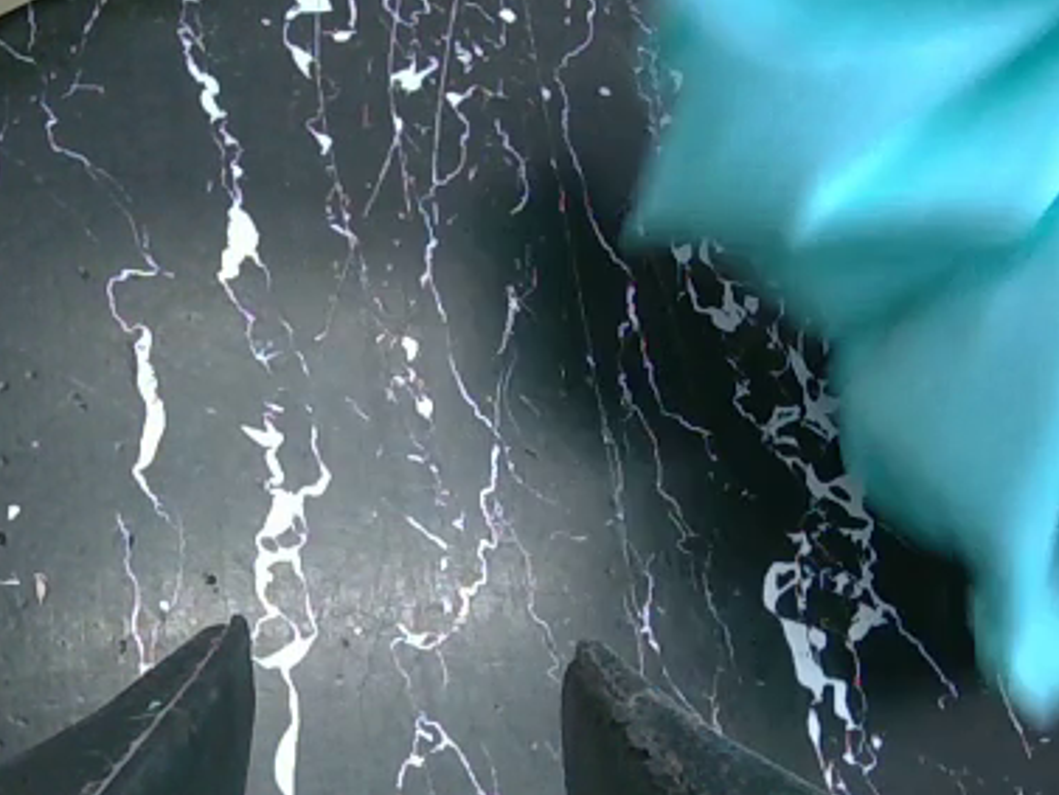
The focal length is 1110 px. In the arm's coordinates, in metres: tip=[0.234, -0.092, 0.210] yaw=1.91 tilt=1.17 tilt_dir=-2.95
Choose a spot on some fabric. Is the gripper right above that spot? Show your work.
Fabric: at (1012, 147)
Spot straight below the gripper: (202, 746)
Error right in the picture ≈ 0.175 m
Error up in the picture ≈ 0.143 m
Picture right, in the arm's axes = (cos(yaw), sin(yaw)) = (cos(1.91), sin(1.91)) = (-0.333, 0.943)
Picture up, in the arm's axes = (-sin(yaw), cos(yaw)) = (-0.943, -0.333)
Move = error right × picture right + error up × picture up = 0.175 × (-0.333, 0.943) + 0.143 × (-0.943, -0.333) = (-0.193, 0.117) m
Goal = tip + move = (0.234, -0.092) + (-0.193, 0.117) = (0.041, 0.025) m
Length of the move = √((-0.193)² + 0.117²) = 0.226 m
Lined up (within 0.02 m)? 0.226 ≥ 0.02, so no
